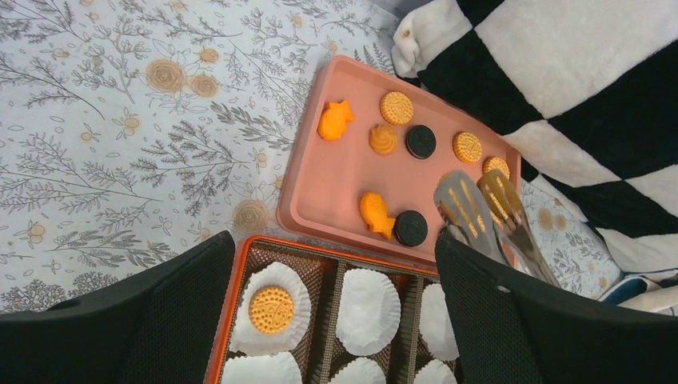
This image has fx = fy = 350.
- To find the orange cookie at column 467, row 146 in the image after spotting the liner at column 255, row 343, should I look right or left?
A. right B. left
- A. right
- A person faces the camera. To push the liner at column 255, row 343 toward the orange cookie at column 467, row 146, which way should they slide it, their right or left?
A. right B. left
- B. left
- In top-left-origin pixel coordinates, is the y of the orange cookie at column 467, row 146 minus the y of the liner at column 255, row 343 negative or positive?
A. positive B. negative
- B. negative
